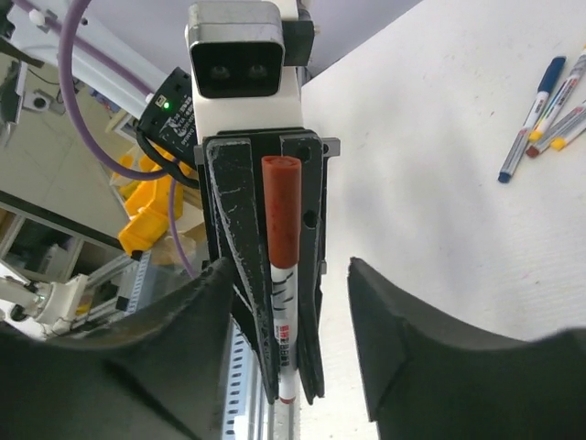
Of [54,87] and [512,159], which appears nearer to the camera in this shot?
[512,159]

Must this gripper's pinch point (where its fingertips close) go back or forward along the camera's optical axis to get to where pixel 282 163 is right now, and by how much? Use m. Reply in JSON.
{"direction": "back", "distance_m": 0.041}

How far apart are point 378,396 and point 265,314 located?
0.238ft

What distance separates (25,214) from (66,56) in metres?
2.650

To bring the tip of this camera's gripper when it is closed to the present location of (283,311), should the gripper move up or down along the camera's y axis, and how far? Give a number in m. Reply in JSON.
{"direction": "down", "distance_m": 0.018}

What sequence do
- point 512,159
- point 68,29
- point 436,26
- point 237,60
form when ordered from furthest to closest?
1. point 436,26
2. point 512,159
3. point 68,29
4. point 237,60

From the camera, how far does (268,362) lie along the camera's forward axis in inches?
6.20

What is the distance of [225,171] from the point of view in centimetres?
17.2

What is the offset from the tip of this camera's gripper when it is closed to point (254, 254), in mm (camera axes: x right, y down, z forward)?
(-18, -3, 20)

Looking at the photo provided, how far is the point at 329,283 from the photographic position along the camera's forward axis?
1.421 feet

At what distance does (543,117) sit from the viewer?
33.4 centimetres

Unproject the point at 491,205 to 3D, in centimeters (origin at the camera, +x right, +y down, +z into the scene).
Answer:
(19.0, -1.6, 34.2)

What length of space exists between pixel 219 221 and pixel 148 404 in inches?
5.10

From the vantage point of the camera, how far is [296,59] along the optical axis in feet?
0.587

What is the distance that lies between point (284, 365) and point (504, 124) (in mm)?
350

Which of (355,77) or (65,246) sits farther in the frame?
(65,246)

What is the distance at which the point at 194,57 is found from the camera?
157mm

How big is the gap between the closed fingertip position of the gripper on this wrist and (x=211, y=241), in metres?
0.077

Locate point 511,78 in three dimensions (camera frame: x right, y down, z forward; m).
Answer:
(0.240, -0.159, 0.391)

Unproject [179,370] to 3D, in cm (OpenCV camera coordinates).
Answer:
(-2.6, 3.4, 8.0)

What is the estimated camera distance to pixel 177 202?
0.819 metres

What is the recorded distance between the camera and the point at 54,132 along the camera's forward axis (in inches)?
100.92

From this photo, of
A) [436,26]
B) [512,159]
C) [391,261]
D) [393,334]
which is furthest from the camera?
[436,26]

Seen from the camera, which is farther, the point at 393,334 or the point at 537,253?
the point at 537,253

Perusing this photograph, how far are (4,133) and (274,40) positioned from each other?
0.776m

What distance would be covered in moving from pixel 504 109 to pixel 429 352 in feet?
1.319

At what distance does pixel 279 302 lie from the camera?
0.461ft
